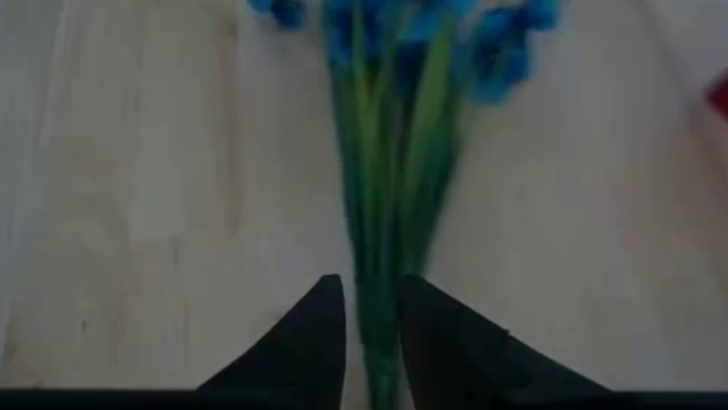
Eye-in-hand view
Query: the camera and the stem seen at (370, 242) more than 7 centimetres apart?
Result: Yes.
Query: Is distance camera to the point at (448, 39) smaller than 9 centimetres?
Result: No.
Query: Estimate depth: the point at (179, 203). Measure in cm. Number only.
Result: 18.3
